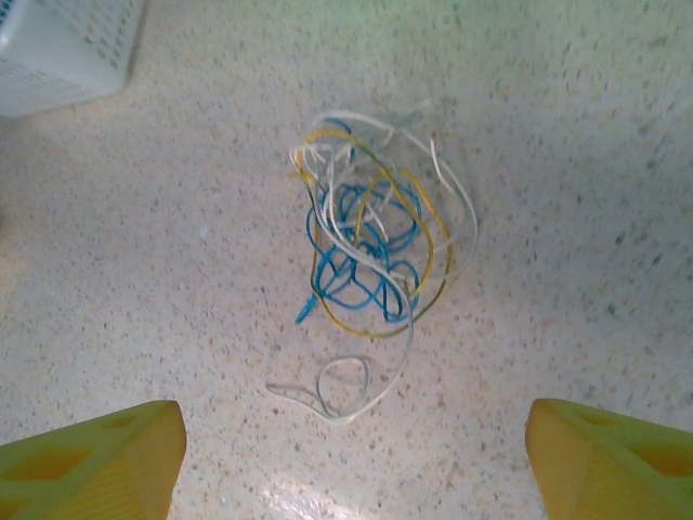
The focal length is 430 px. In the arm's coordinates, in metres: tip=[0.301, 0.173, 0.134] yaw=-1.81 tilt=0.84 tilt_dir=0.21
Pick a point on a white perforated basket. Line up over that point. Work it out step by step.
White perforated basket: at (66, 49)
Where the gripper would land: (468, 401)
Gap right in the image ≈ -0.269 m
Gap up in the image ≈ 0.260 m
Image right, in the arm's axes = (cos(yaw), sin(yaw)) = (cos(-1.81), sin(-1.81)) = (-0.237, -0.972)
Image up, in the arm's axes = (-sin(yaw), cos(yaw)) = (0.972, -0.237)
Move = gap right × image right + gap up × image up = -0.269 × (-0.237, -0.972) + 0.260 × (0.972, -0.237) = (0.316, 0.200) m
New position = tip + move = (0.301, 0.173) + (0.316, 0.200) = (0.617, 0.373) m
Length of the move = √(0.316² + 0.200²) = 0.374 m
Lined up before the move (within 0.02 m)? 0.374 ≥ 0.02, so no
